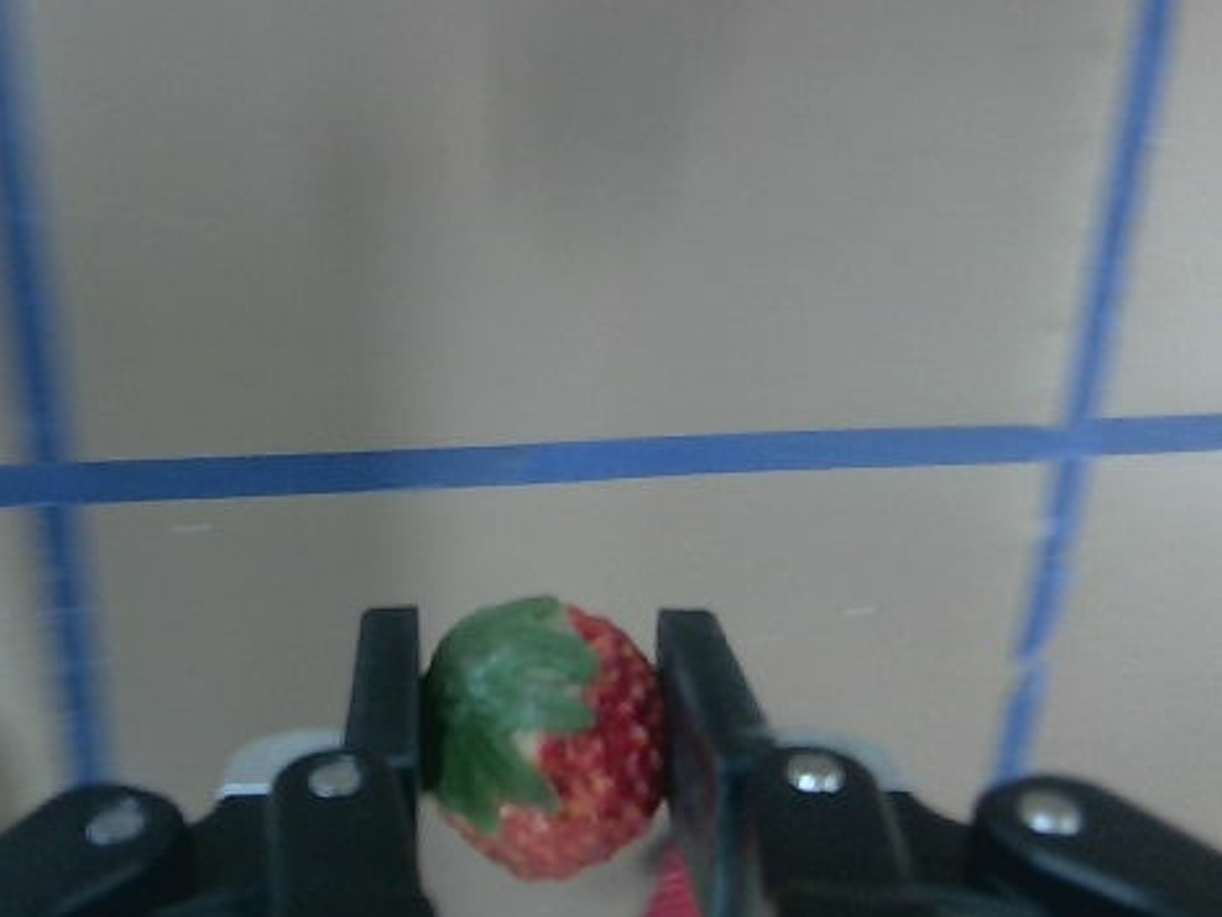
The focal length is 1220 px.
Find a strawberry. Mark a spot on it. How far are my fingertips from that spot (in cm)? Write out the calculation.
Where the fingertips would meet: pixel (542, 681), depth ≈ 15.9 cm
Strawberry: pixel (541, 696), depth ≈ 14.2 cm
Forward = object depth − fingertip depth = 14.2 − 15.9 = -1.7 cm
Right of the fingertips ≈ -0.1 cm
Down from the fingertips ≈ -0.3 cm
Total distance = √(forward² + right² + down²) = √((-1.7)² + (-0.1)² + (-0.3)²) = 1.7 cm
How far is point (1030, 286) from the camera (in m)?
0.275
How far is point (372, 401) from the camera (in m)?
0.260
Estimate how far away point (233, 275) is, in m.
0.245
